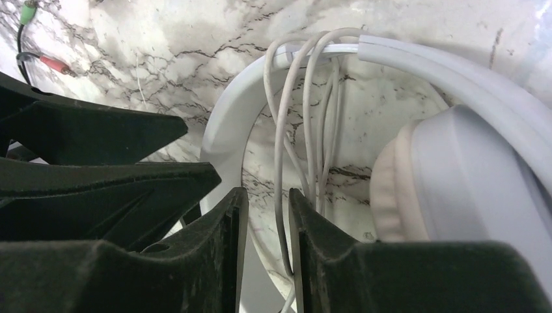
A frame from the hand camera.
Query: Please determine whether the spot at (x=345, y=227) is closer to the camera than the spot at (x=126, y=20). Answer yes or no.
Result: yes
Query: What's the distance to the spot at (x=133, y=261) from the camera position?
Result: 4.1 centimeters
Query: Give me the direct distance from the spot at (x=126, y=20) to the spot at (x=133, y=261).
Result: 21.7 centimeters
